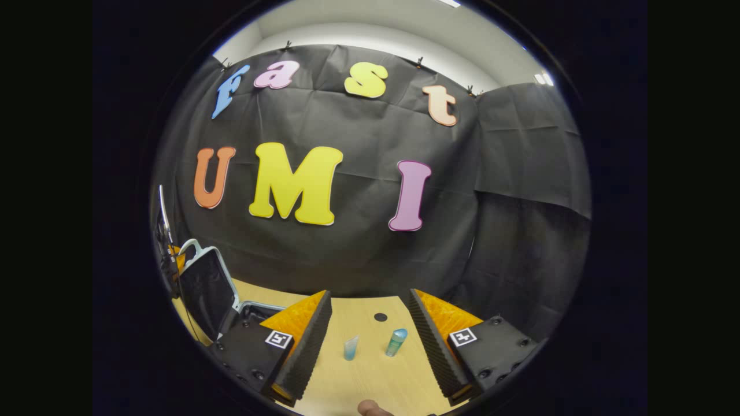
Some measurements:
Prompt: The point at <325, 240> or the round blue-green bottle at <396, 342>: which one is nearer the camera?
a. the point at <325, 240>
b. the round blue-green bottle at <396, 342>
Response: b. the round blue-green bottle at <396, 342>

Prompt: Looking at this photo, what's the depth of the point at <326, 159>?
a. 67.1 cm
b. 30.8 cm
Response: a. 67.1 cm

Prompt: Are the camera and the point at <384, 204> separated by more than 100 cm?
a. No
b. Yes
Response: a. No

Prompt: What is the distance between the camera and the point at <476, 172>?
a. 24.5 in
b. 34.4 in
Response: b. 34.4 in

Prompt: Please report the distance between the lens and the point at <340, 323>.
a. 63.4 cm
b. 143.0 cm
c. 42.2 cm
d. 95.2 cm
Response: a. 63.4 cm

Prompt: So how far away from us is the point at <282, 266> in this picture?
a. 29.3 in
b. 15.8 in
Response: a. 29.3 in

